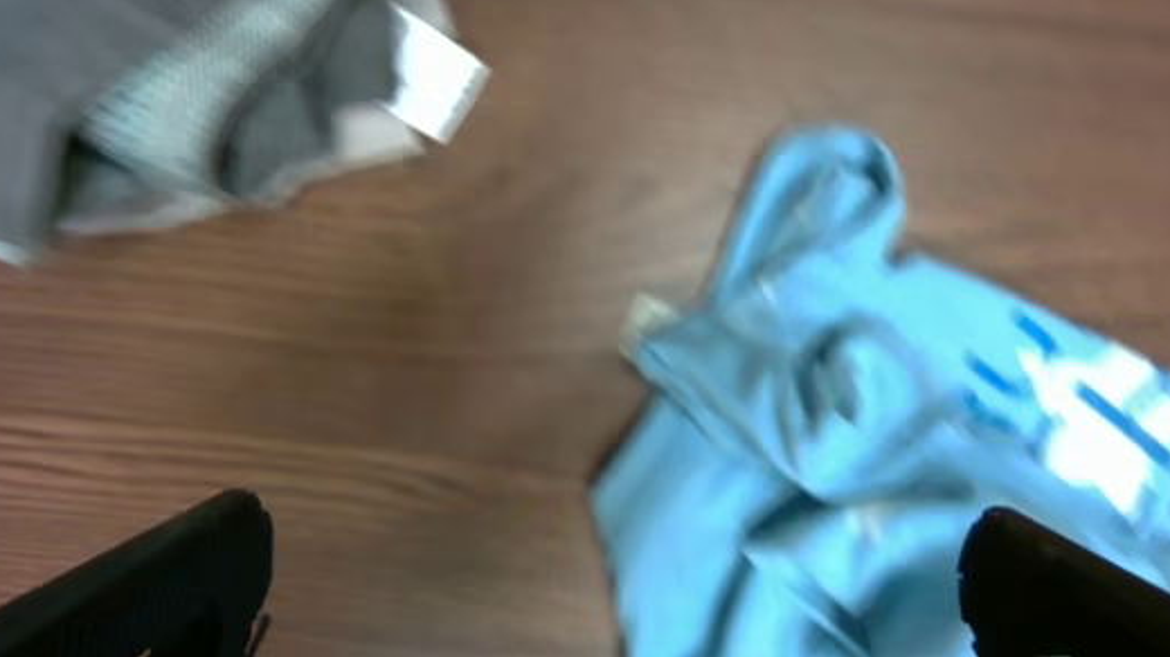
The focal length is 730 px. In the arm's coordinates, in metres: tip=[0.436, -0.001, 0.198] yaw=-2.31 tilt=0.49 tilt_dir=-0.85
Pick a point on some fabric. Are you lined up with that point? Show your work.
Fabric: at (885, 399)
Where the gripper would land: (589, 371)
Gap right in the image ≈ 0.111 m
Gap up in the image ≈ -0.008 m
Image right, in the arm's axes = (cos(yaw), sin(yaw)) = (cos(-2.31), sin(-2.31)) = (-0.674, -0.739)
Image up, in the arm's axes = (-sin(yaw), cos(yaw)) = (0.739, -0.674)
Move = gap right × image right + gap up × image up = 0.111 × (-0.674, -0.739) + (-0.008) × (0.739, -0.674) = (-0.081, -0.077) m
New position = tip + move = (0.436, -0.001) + (-0.081, -0.077) = (0.355, -0.078) m
Length of the move = √((-0.081)² + (-0.077)²) = 0.112 m
Lined up (within 0.02 m)? 0.112 ≥ 0.02, so no
